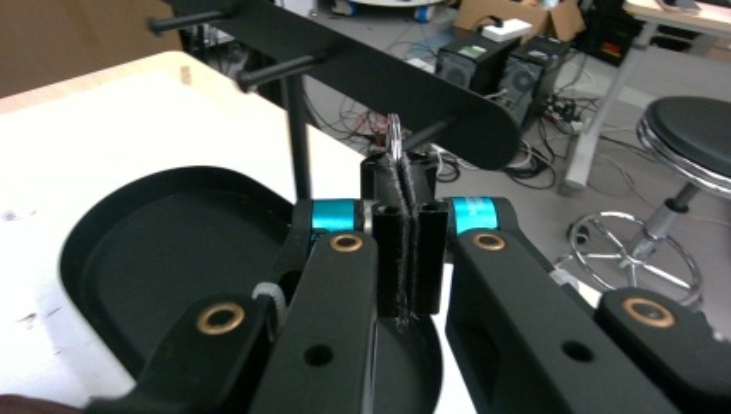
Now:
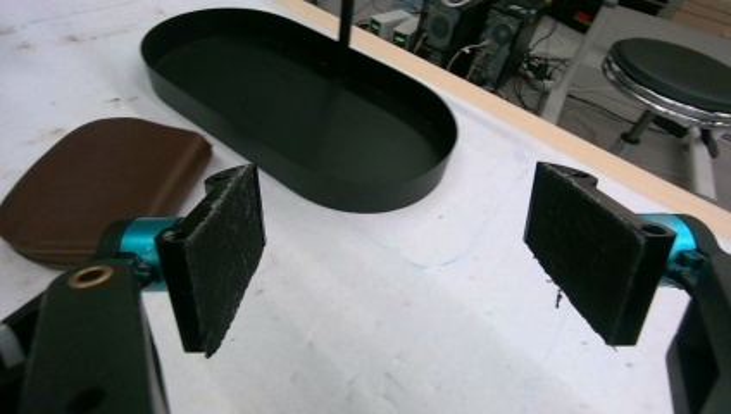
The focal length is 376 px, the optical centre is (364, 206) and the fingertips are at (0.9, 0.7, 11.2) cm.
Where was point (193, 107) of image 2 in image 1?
[112, 337]
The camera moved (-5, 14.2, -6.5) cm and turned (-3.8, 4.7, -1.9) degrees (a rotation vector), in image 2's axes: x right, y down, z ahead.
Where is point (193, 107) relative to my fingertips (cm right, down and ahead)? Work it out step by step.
Same point in image 1: (112, 337)
Lens distortion: small
Corrected for the turn = (112, 337) rotated by (3.8, -4.7, 1.9) degrees = (66, 308)
Parallax in y = 308 - 107 = 201 px
Pixels from centre = 308 - 206 = 102 px
Depth = (focal length * move down - pixels from centre * move ahead) / parallax = (376 * 14.2 - 102 * (-6.5)) / 201 = (5339.2 - (-663)) / 201 = 6002.2 / 201 = 29.9 cm
Right of the camera = (x - centre x) * depth / focal length = (193 - 364) * 29.9 / 376 = -13.6 cm
Down from the camera = (y - centre y) * depth / focal length = (107 - 206) * 29.9 / 376 = -7.9 cm
From the fingertips = (right, down, depth) - fingertips = (-13.6, -7.9, 29.9) - (0.9, 0.7, 11.2) = (-14.5, -8.6, 18.7) cm
Between the fingers? no
